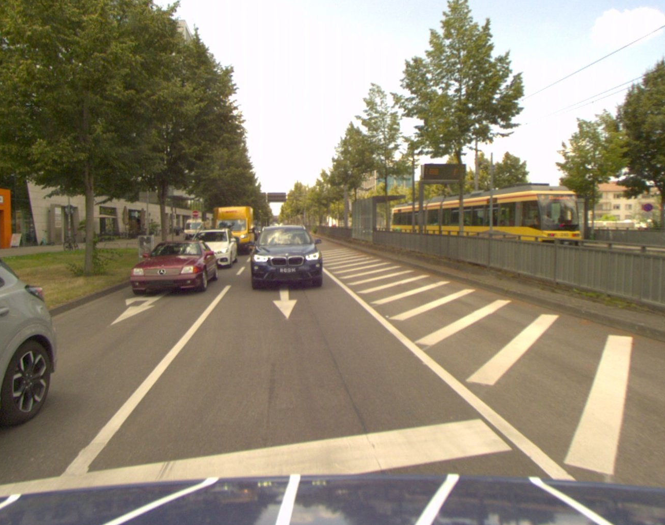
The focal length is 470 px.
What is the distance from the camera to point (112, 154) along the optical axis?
14.0 meters

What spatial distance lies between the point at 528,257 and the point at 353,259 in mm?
11913

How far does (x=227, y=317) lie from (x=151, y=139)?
36.6 ft

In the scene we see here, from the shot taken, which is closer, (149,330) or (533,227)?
(149,330)

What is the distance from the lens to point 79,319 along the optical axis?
909 centimetres

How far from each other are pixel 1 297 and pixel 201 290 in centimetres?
758

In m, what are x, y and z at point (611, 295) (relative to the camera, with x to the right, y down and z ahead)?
(4.45, 0.51, 7.96)

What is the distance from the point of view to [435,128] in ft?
45.6

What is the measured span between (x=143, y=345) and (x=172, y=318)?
2069mm

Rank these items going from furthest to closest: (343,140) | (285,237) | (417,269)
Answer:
(343,140) > (417,269) > (285,237)

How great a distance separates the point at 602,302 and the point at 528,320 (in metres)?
1.38

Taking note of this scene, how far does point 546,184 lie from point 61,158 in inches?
884

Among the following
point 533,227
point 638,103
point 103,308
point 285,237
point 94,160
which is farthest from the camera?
point 638,103

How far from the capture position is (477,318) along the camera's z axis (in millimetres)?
8421

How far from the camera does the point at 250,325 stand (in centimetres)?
814

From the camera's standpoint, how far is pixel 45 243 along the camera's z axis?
116 feet

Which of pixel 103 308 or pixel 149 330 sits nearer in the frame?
pixel 149 330

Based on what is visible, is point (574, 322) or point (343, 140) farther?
point (343, 140)

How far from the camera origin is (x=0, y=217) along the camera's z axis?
2975 centimetres

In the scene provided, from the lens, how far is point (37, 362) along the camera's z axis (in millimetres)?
3901

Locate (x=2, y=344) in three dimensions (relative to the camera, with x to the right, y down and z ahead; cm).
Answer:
(-257, 64, 346)

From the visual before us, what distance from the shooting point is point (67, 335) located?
7677 mm

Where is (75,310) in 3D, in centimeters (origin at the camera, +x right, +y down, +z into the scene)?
(-551, 102, 959)
